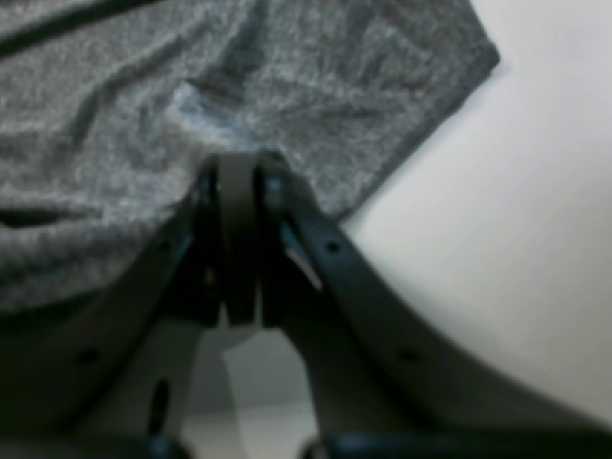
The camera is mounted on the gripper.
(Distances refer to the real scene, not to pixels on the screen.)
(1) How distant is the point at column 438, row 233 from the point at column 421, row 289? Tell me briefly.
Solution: Roughly 0.026m.
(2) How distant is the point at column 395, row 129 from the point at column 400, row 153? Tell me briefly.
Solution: Roughly 0.013m.
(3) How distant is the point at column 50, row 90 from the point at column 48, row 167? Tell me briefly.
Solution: Roughly 0.052m.
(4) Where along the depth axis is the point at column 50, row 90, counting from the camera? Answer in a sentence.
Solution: The camera is 0.220m from the point at column 50, row 90.
